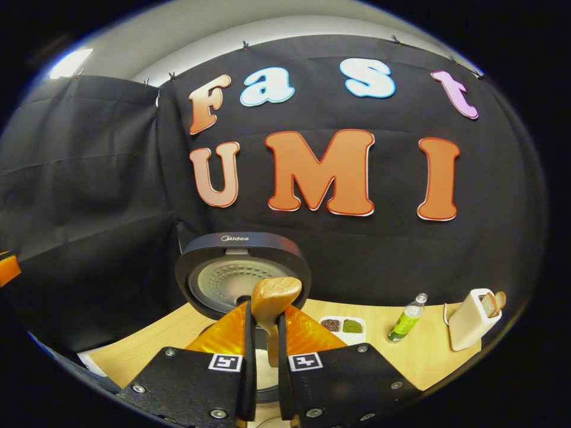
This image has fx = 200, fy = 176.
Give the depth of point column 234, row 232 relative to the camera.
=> 28.2 cm
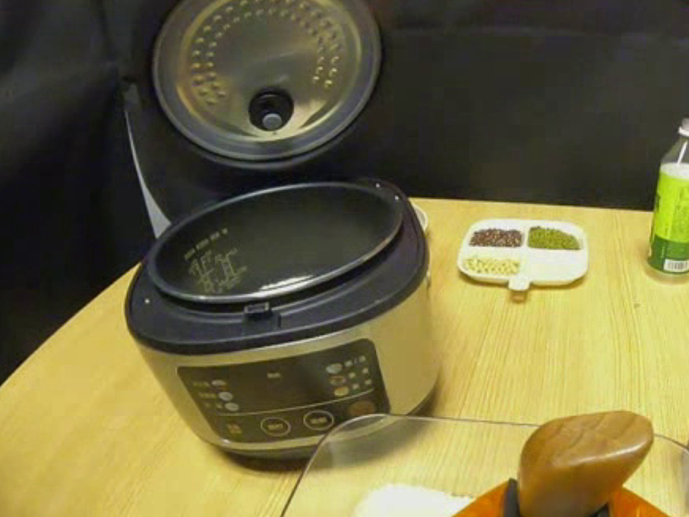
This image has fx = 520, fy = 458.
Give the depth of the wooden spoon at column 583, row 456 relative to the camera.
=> 9.6 cm
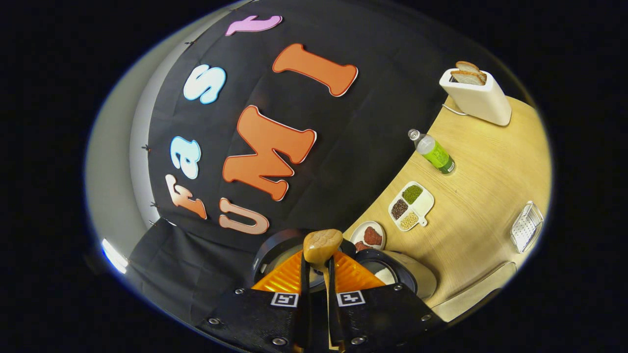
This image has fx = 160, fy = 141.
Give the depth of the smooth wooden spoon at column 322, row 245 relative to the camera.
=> 11.0 cm
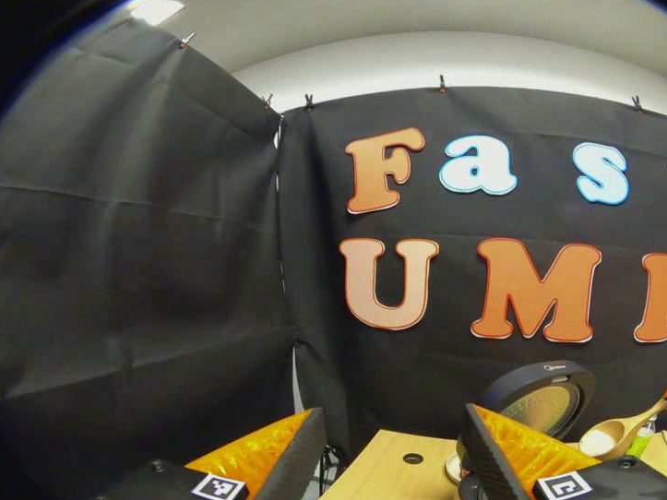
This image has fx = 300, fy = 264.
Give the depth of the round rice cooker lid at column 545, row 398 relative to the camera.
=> 31.3 cm
